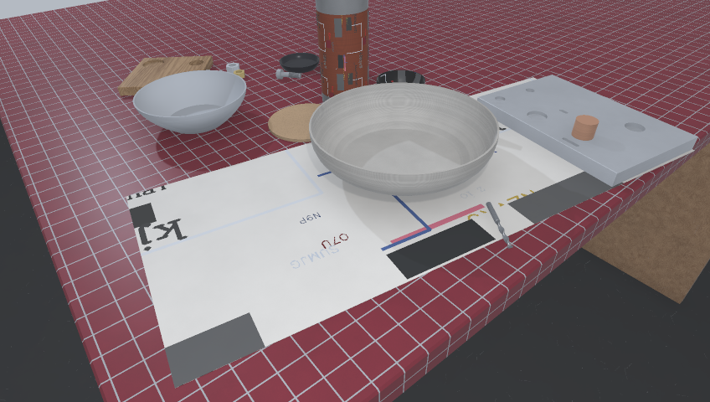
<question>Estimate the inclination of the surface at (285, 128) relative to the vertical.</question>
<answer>90°.</answer>
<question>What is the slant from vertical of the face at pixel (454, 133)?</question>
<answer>57°.</answer>
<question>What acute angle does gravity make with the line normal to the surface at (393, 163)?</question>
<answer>0°.</answer>
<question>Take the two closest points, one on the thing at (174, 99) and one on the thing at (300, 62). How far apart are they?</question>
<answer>11.7 cm.</answer>
